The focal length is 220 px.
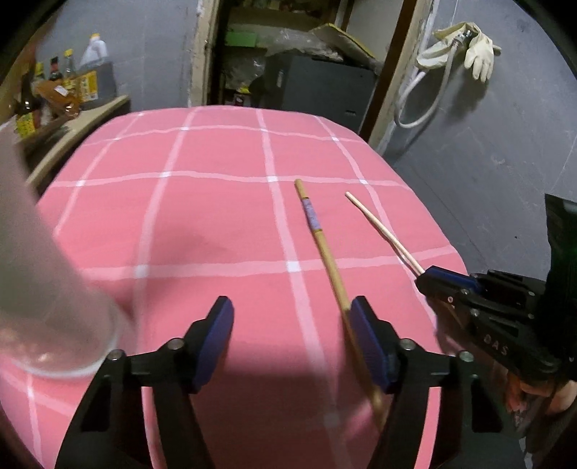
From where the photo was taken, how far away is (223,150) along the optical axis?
8.90 inches

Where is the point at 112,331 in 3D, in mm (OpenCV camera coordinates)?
(-93, 46, 81)

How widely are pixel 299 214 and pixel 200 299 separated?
0.11 meters

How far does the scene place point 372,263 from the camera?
17.4 centimetres

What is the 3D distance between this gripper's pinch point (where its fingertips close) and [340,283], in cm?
4.1

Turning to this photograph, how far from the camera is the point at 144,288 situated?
12.1 centimetres

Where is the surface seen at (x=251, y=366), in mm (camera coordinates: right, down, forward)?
(-21, 68, 108)

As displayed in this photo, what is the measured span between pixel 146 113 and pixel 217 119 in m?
0.15

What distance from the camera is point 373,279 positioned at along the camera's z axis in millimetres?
163

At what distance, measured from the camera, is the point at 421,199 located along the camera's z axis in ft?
2.50

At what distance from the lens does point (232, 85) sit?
1465mm

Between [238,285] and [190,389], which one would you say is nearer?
[190,389]

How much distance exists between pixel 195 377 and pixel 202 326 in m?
0.03

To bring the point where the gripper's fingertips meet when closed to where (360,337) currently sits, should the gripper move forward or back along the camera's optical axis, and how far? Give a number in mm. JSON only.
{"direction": "back", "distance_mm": 33}

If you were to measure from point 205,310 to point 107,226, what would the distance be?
11.2 cm

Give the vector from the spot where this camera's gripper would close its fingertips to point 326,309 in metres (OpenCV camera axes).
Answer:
(0.024, 0.009, 0.009)

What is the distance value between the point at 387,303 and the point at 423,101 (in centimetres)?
89.8

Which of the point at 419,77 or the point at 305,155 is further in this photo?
the point at 419,77

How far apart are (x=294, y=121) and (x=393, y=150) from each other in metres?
0.70

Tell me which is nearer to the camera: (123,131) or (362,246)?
(362,246)

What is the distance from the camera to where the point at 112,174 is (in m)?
0.17

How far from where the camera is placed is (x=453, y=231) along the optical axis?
62.2 cm

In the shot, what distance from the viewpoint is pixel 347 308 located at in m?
0.14

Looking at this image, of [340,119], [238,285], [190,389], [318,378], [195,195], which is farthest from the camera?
[340,119]

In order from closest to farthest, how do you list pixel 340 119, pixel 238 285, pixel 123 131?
pixel 238 285 → pixel 123 131 → pixel 340 119

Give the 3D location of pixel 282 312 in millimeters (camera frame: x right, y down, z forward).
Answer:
(-5, 43, 133)

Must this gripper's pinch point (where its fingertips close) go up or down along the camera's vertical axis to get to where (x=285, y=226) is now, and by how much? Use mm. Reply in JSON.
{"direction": "up", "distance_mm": 49}
